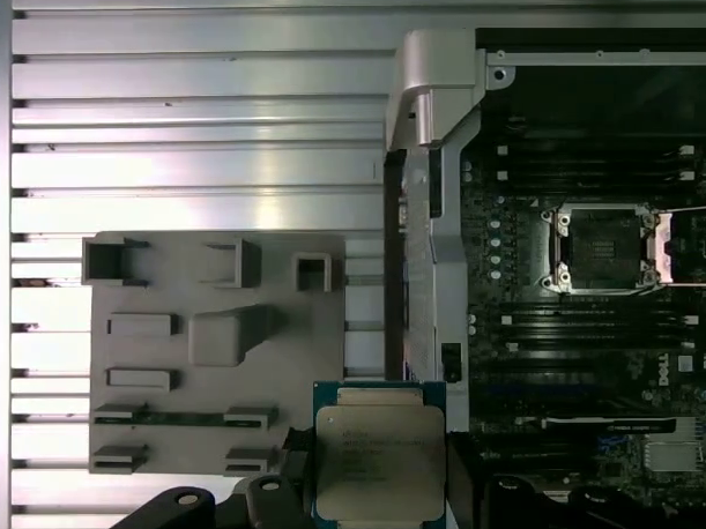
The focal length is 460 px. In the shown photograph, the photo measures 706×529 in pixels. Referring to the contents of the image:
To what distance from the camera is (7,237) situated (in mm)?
401

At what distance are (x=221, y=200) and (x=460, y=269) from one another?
0.248 meters

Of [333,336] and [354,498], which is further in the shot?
[333,336]

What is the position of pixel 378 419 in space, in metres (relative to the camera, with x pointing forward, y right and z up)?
(0.145, 0.008, -0.050)

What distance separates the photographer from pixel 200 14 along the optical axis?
0.405m

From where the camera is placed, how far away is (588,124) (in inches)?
13.85

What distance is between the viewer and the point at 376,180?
1.308 feet

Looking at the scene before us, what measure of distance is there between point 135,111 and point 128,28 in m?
0.074

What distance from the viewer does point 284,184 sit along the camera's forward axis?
1.309ft

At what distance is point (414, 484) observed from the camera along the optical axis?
0.470 ft

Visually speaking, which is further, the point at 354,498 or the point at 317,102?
the point at 317,102

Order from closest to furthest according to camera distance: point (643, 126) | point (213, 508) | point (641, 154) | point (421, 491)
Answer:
point (213, 508), point (421, 491), point (643, 126), point (641, 154)

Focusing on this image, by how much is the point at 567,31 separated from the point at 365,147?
0.644 feet

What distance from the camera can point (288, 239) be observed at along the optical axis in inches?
15.48

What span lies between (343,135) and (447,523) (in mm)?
324

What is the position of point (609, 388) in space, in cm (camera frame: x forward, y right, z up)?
(37.2, 21.3, -10.3)

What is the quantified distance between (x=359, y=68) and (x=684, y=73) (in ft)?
0.785

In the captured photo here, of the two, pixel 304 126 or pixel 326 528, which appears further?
pixel 304 126

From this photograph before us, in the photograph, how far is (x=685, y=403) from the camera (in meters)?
0.371

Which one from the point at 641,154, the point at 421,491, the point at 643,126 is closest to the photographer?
the point at 421,491

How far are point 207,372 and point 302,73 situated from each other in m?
0.272

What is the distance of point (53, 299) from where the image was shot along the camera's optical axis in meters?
0.398

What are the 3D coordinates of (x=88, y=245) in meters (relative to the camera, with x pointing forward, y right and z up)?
(0.355, -0.207, 0.015)
